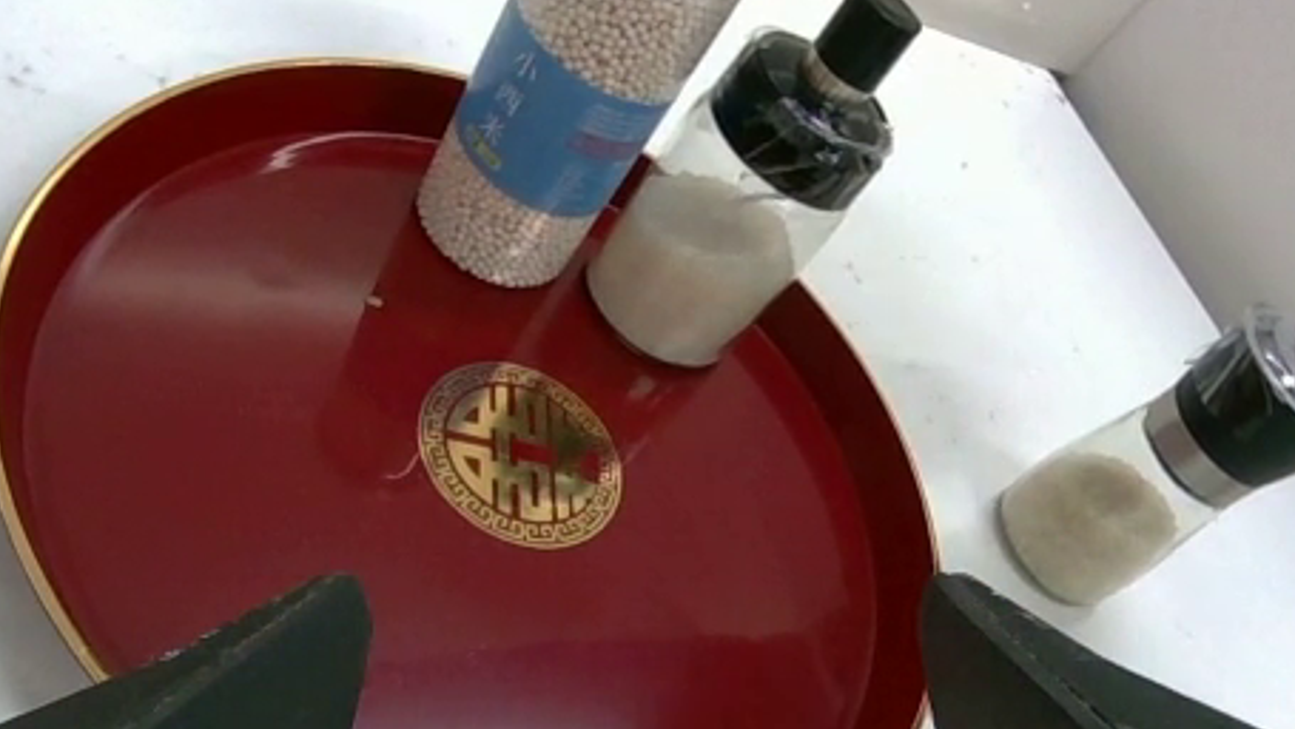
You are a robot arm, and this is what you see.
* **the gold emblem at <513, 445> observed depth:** 0.35 m
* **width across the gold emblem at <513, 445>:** 0.07 m
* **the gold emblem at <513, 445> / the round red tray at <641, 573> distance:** 0.06 m
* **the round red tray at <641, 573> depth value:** 0.35 m
